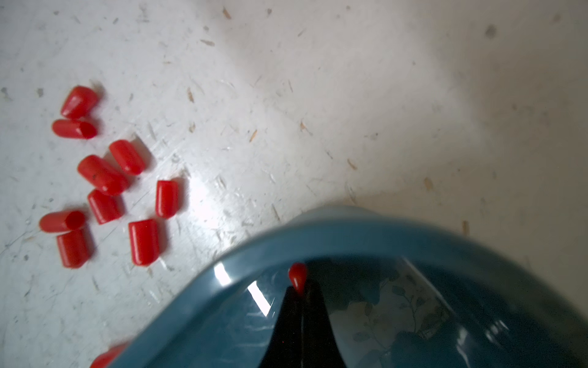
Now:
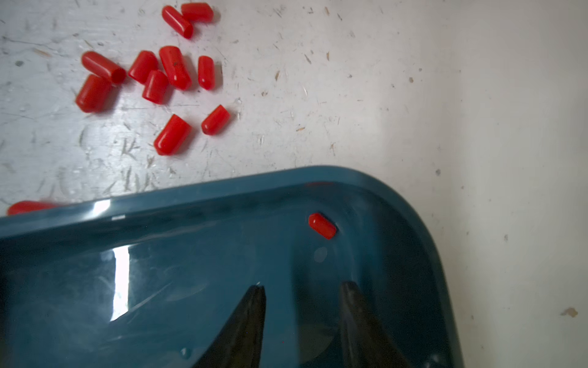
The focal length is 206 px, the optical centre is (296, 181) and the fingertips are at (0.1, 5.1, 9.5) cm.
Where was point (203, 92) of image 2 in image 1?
[143, 176]
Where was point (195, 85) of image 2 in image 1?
[130, 176]
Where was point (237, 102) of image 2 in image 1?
[175, 160]
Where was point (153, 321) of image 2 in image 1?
out of view
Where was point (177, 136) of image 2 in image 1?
[147, 239]
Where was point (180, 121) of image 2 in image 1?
[140, 224]
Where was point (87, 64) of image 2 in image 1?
[48, 230]
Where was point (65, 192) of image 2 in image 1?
[117, 332]
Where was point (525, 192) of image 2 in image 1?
out of view
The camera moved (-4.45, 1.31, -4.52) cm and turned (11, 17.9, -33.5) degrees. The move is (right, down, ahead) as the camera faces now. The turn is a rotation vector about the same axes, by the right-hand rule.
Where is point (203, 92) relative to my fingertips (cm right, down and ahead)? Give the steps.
Match in image 1: (143, 176)
Lens distortion: small
With the camera's turn undone = (143, 176) rotated by (-11, -17.9, 33.5) degrees = (50, 86)
Parallax in x = 50 - 203 = -153 px
Pixels from centre = 50 - 296 = -246 px
Depth = (focal length × move right - pixels from centre × move ahead) / parallax = (206 × (-4.45) - (-246) × (-4.52)) / (-153) = (-916.7 - 1111.92) / (-153) = -2028.62 / (-153) = 13.3 cm
Right of the camera ≈ -6.0 cm
Down from the camera ≈ -5.3 cm
From the fingertips = (right, down, depth) - fingertips = (-6.0, -5.3, 13.3) - (0.1, 5.1, 9.5) = (-6.1, -10.4, 3.8) cm
Is that point where the fingertips would close? no
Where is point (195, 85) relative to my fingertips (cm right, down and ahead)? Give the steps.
Match in image 1: (130, 176)
Lens distortion: small
With the camera's turn undone = (130, 176) rotated by (-11, -17.9, 33.5) degrees = (32, 75)
Parallax in x = 32 - 195 = -163 px
Pixels from centre = 32 - 296 = -264 px
Depth = (focal length × move right - pixels from centre × move ahead) / parallax = (206 × (-4.45) - (-264) × (-4.52)) / (-163) = (-916.7 - 1193.28) / (-163) = -2109.98 / (-163) = 12.9 cm
Right of the camera ≈ -6.3 cm
Down from the camera ≈ -5.6 cm
From the fingertips = (right, down, depth) - fingertips = (-6.3, -5.6, 12.9) - (0.1, 5.1, 9.5) = (-6.4, -10.7, 3.4) cm
Is that point where the fingertips would close? no
